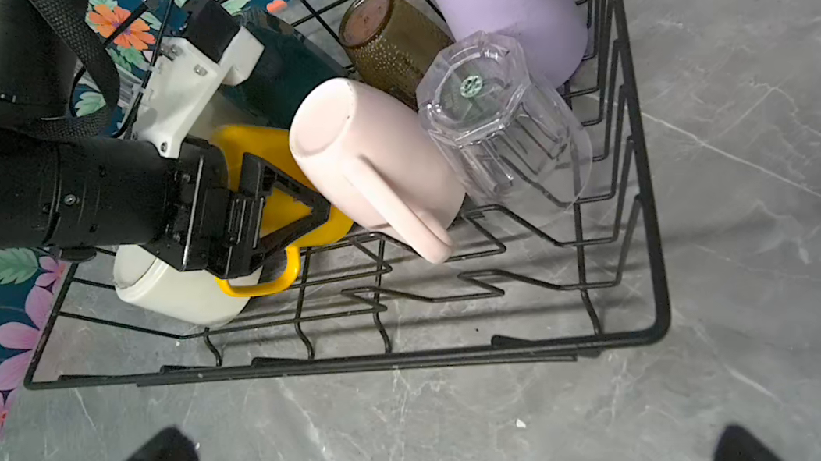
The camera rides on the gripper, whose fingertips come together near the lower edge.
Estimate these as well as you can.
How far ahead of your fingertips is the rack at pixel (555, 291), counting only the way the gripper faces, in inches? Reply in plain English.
The gripper's remaining advance to be level with the rack at pixel (555, 291) is 7.6 in.
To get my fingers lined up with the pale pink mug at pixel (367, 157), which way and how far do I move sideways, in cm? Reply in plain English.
Laterally, the pale pink mug at pixel (367, 157) lies away from the gripper tips by 4.2 cm left.
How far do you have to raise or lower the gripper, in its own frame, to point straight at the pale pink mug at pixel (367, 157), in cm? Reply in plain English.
The TCP, moving up or down in the tool frame to center on the pale pink mug at pixel (367, 157), needs to go 4.8 cm down.
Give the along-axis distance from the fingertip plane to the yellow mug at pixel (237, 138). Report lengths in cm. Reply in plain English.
The axial distance from the jaws to the yellow mug at pixel (237, 138) is 26.7 cm.
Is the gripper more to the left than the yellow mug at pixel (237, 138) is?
no
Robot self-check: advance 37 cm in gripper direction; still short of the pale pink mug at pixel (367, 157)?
no
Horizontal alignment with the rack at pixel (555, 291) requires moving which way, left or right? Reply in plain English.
Horizontally, the rack at pixel (555, 291) is offset from the gripper to the right.
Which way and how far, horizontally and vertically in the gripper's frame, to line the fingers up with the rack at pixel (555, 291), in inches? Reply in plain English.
To line the gripper up with the rack at pixel (555, 291) in its own frame, it should move 2.7 in right and 5.1 in down.
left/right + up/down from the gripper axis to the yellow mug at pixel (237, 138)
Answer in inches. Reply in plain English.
The in-plane displacement from the gripper axis to the yellow mug at pixel (237, 138) amounts to 5.6 in left and 2.6 in down.
